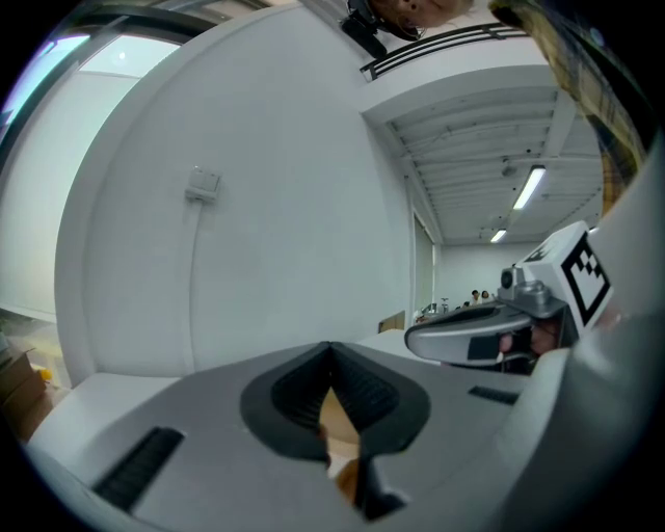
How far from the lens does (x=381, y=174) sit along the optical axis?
1253 mm

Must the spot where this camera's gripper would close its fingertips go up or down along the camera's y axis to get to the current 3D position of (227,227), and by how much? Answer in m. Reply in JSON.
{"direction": "up", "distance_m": 0.163}

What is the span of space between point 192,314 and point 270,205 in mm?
409

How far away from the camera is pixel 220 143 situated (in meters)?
0.356

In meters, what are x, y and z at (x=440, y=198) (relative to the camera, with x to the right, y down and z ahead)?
(2.086, -1.271, 2.533)

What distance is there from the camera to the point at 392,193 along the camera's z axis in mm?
1397

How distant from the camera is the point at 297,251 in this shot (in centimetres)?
57.5

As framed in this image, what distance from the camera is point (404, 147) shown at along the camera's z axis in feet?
5.086

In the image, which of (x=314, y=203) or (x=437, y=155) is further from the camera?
(x=437, y=155)

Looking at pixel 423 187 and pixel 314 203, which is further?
pixel 423 187

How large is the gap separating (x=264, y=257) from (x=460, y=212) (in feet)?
12.943

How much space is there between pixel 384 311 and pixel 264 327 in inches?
37.01

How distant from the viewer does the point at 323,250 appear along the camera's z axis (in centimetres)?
67.7

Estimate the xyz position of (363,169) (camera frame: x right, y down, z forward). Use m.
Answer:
(0.221, -0.671, 0.994)

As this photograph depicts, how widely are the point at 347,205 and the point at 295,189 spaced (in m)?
0.342

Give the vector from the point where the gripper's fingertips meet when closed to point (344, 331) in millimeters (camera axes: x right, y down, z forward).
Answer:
(56, 290, 648)

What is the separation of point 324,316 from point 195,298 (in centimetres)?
48.3

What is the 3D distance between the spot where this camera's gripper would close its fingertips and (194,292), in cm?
42.4

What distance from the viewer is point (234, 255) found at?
1.351 ft

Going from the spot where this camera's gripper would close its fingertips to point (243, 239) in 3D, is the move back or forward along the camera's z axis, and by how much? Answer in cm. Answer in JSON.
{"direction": "forward", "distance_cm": 32.3}

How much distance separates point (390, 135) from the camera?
1.284 meters

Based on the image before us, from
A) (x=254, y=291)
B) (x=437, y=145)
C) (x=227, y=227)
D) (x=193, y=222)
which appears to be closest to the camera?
(x=193, y=222)

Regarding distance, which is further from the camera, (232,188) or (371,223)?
(371,223)

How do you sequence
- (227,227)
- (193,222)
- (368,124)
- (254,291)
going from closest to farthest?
(193,222) < (227,227) < (254,291) < (368,124)

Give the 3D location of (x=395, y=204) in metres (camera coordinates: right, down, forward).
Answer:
(0.633, -0.605, 1.438)

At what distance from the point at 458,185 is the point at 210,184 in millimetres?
3154

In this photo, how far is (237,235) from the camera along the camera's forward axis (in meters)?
0.419
